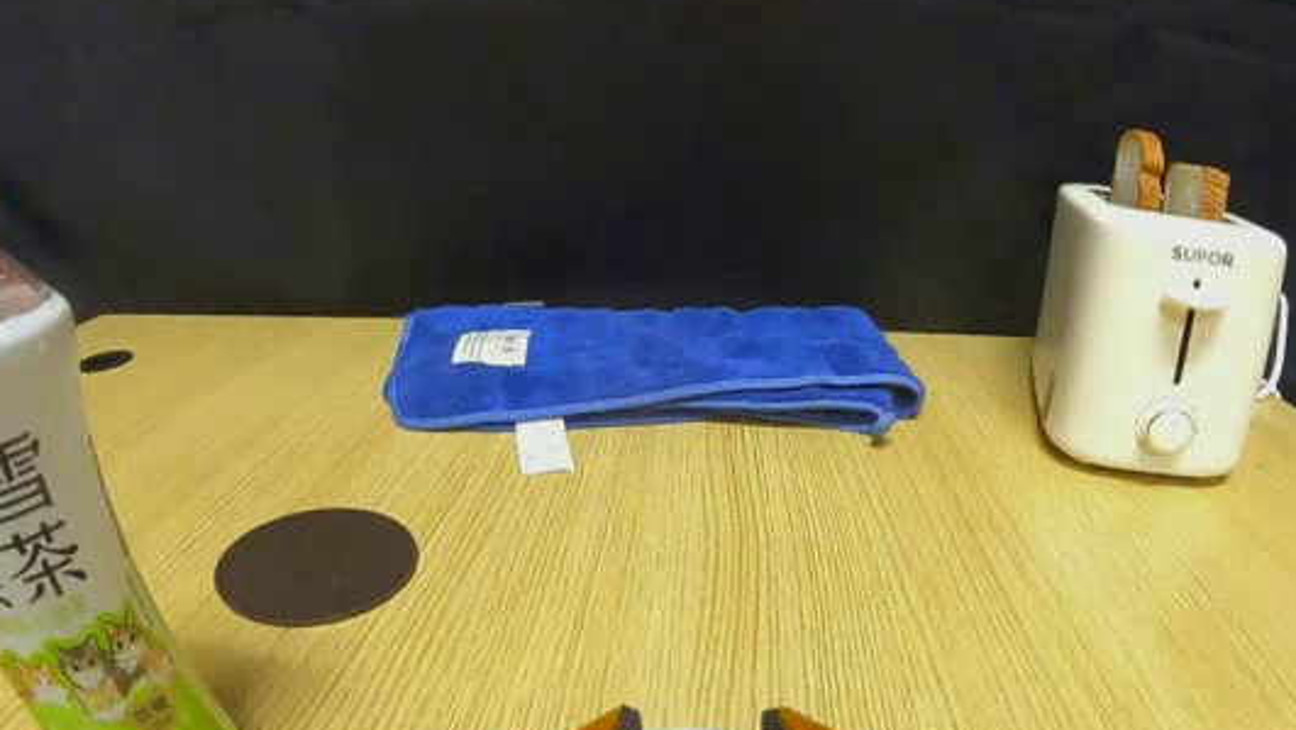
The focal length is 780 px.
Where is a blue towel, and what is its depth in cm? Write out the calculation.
Position in the image: (623, 365)
Endpoints: (394, 366), (909, 371)
Size in the image = √((909 - 394)² + (371 - 366)²) = 515 px
Actual size ≈ 36.0 cm
Distance from the camera = focal length · actual size / size in the image = 780 · 36.0 / 515 = 54.5 cm
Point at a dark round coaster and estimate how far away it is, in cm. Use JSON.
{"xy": [320, 560], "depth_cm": 31.9}
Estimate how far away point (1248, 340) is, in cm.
35.6
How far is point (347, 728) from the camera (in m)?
0.219
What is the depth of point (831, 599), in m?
0.307
